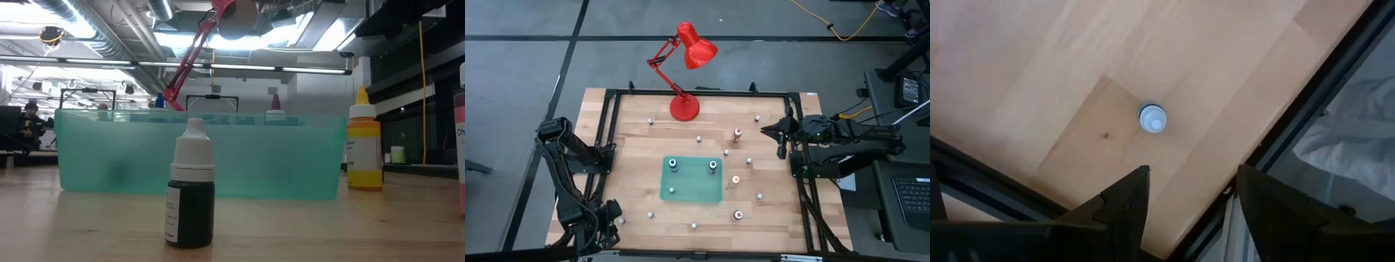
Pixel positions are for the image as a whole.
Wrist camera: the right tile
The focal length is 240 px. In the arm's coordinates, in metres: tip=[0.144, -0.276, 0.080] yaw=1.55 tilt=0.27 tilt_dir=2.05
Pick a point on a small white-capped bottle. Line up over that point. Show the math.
Small white-capped bottle: at (1153, 119)
Spot straight below the gripper: (1151, 133)
Error right in the picture ~ -0.005 m
Error up in the picture ~ 0.018 m
Picture right, in the arm's axes = (cos(yaw), sin(yaw)) = (cos(1.55), sin(1.55)) = (0.021, 1.000)
Picture up, in the arm's axes = (-sin(yaw), cos(yaw)) = (-1.000, 0.021)
Move = error right * picture right + error up * picture up = -0.005 * (0.021, 1.000) + 0.018 * (-1.000, 0.021) = (-0.018, -0.005) m
New position = tip + move = (0.144, -0.276) + (-0.018, -0.005) = (0.126, -0.281) m
Distance to move = sqrt((-0.018)**2 + (-0.005)**2) = 0.019 m
Lined up already (within 0.02 m)? 0.019 < 0.02, so yes
